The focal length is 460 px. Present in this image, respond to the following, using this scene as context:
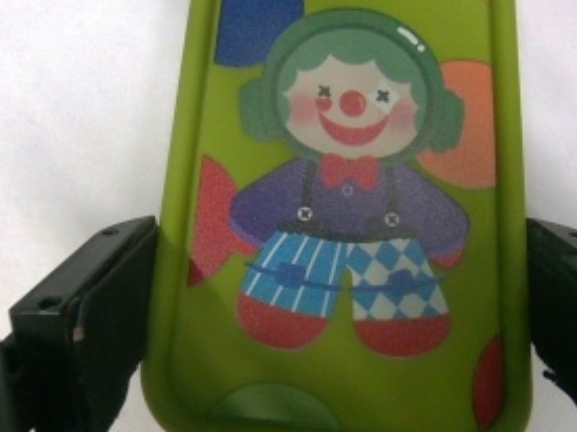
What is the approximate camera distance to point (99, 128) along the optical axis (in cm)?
11.6

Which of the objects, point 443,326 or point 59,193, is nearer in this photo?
point 443,326

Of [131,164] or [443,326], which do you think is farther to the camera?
[131,164]

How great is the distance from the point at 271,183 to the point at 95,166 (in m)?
0.053

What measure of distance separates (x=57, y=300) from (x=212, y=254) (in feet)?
0.098

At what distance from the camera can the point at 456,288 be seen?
0.266 feet

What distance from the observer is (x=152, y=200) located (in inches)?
4.51

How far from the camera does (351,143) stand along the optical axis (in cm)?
8.9

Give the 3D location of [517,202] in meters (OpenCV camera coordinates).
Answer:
(0.042, -0.003, 0.084)

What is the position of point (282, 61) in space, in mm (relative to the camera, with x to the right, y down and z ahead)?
(-1, -31, 93)

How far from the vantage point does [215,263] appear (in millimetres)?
85

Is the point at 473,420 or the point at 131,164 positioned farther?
the point at 131,164

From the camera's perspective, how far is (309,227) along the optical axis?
0.085 metres

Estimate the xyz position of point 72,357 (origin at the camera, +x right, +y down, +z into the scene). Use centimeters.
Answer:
(-2.8, 1.9, 6.0)

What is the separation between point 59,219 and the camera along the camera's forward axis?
0.113m

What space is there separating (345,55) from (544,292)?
0.058 meters

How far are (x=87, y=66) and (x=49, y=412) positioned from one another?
0.088 m

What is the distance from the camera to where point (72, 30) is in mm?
118

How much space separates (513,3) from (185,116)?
72 mm

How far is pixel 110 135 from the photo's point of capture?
11.6 cm
